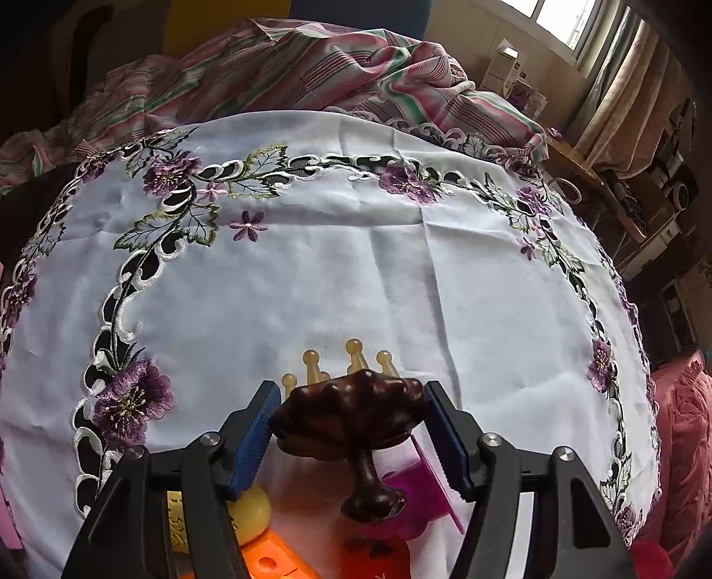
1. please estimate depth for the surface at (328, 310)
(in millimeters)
Seen from the camera, the surface at (328, 310) lies at a depth of 167 mm.
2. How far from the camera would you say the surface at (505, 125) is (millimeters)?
From the viewpoint of this photo, the surface at (505, 125) is 296 mm away.
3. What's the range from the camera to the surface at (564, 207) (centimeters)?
The surface at (564, 207) is at a depth of 32.6 cm.
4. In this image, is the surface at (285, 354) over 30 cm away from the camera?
No
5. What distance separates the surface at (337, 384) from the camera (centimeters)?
From the viewpoint of this photo, the surface at (337, 384) is 9.1 cm away.
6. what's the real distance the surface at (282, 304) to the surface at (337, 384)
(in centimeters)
The distance from the surface at (282, 304) to the surface at (337, 384) is 8.6 cm.
